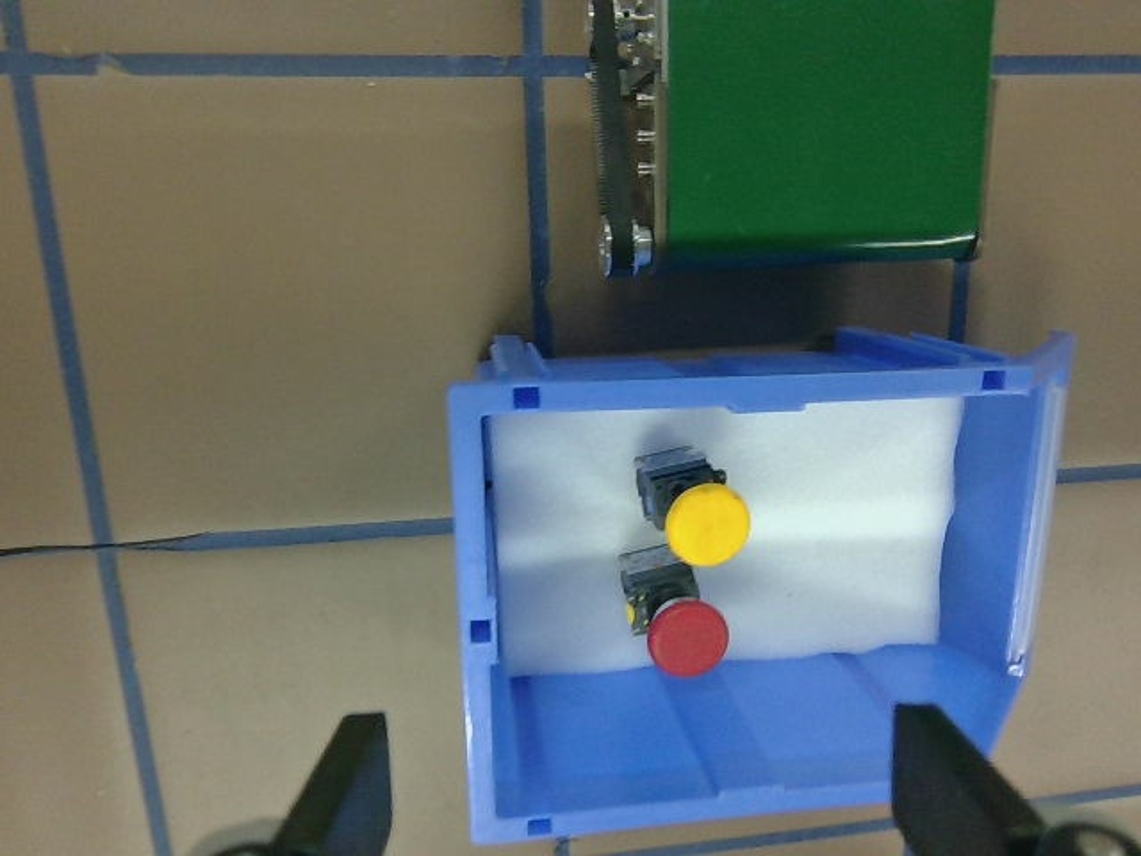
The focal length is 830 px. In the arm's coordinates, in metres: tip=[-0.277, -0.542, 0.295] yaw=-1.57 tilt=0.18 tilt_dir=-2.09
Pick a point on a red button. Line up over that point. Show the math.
Red button: pixel (687, 632)
Where the gripper would land: (514, 438)
Error right in the image ≈ 0.078 m
Error up in the image ≈ -0.092 m
Image right, in the arm's axes = (cos(yaw), sin(yaw)) = (cos(-1.57), sin(-1.57)) = (0.001, -1.000)
Image up, in the arm's axes = (-sin(yaw), cos(yaw)) = (1.000, 0.001)
Move = error right * image right + error up * image up = 0.078 * (0.001, -1.000) + (-0.092) * (1.000, 0.001) = (-0.092, -0.078) m
Target = tip + move = (-0.277, -0.542) + (-0.092, -0.078) = (-0.369, -0.620) m
Length of the move = sqrt((-0.092)^2 + (-0.078)^2) = 0.121 m
Already lined up (within 0.02 m)? 0.121 >= 0.02, so no
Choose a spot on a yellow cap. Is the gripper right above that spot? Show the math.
Yellow cap: pixel (706, 521)
Where the gripper would land: (514, 438)
Error right in the image ≈ 0.082 m
Error up in the image ≈ -0.031 m
Image right, in the arm's axes = (cos(yaw), sin(yaw)) = (cos(-1.57), sin(-1.57)) = (0.001, -1.000)
Image up, in the arm's axes = (-sin(yaw), cos(yaw)) = (1.000, 0.001)
Move = error right * image right + error up * image up = 0.082 * (0.001, -1.000) + (-0.031) * (1.000, 0.001) = (-0.031, -0.082) m
Target = tip + move = (-0.277, -0.542) + (-0.031, -0.082) = (-0.308, -0.624) m
Length of the move = sqrt((-0.031)^2 + (-0.082)^2) = 0.088 m
Lined up (within 0.02 m)? 0.088 >= 0.02, so no
